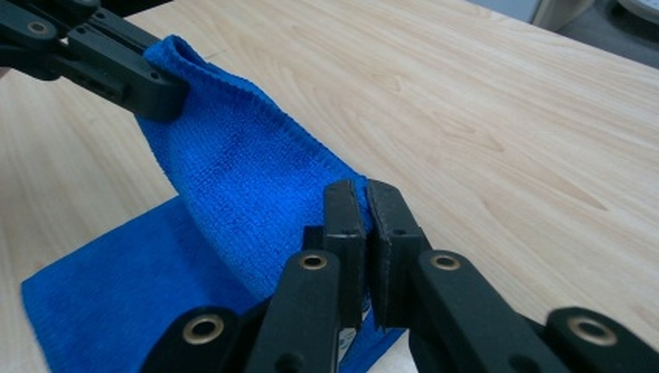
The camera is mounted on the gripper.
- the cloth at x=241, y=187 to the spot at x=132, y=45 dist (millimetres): 73
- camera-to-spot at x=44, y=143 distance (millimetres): 268
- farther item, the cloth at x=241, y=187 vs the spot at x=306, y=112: spot at x=306, y=112
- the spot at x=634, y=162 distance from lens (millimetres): 236
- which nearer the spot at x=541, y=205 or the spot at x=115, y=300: spot at x=115, y=300
